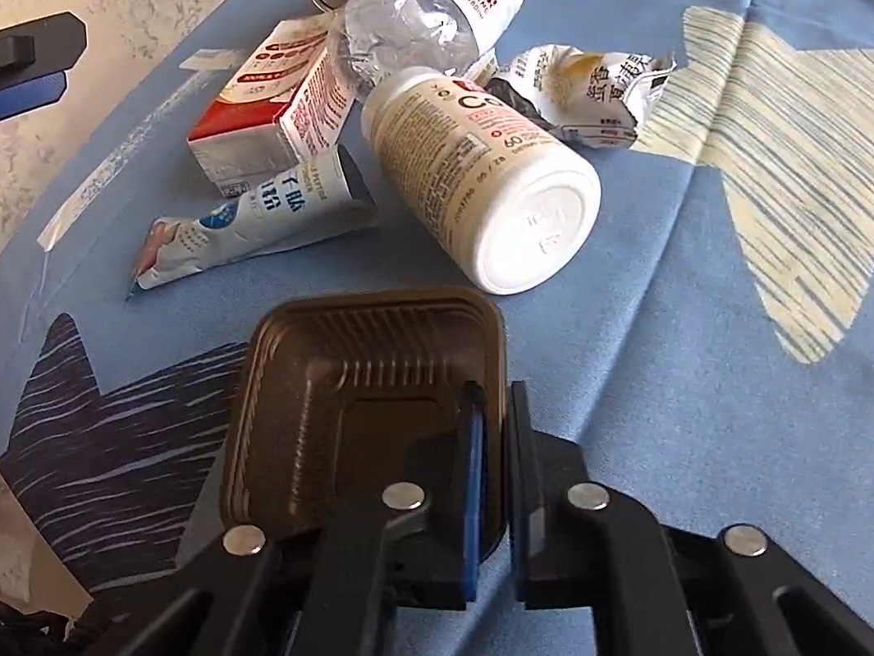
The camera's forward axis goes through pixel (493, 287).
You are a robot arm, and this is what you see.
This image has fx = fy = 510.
From the gripper camera's point of view, where exactly is the plastic bottle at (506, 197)? Please answer with x, y, z in inches using the axes x forward, y left, z up.
(4.8, -0.2, 0.7)
Express the location of the torn white snack wrapper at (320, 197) relative to the camera as a 3D vector in inches, with the axes being x forward, y left, z up.
(6.0, 2.1, 1.0)
